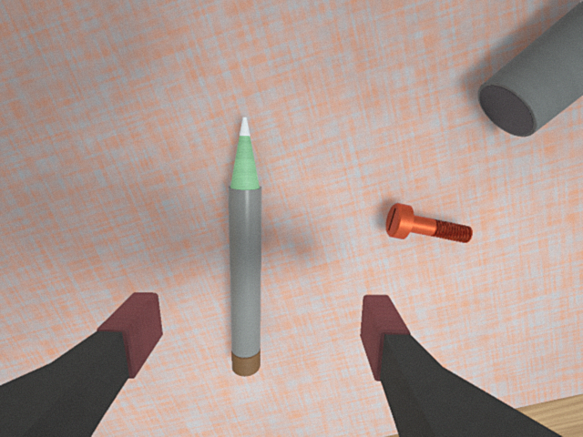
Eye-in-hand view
1. Give the fingertip-relative position of the bolt seen at (408, 222), gripper frame. Report lengths in inches. Just the number. Use signs: + is right and down and forward.
[2.3, -0.9, 1.3]
2. do i go right to grab the battery seen at (537, 79)?
Yep
3. Tell me if the tool tip is pointed at point (434, 24) with no more than 2 inches of miss.
Nope
